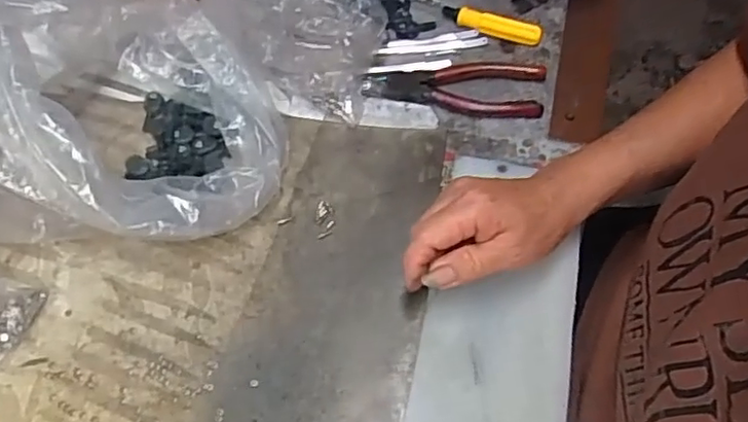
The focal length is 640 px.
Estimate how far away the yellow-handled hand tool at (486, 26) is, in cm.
53.3
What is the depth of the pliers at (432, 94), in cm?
50.7
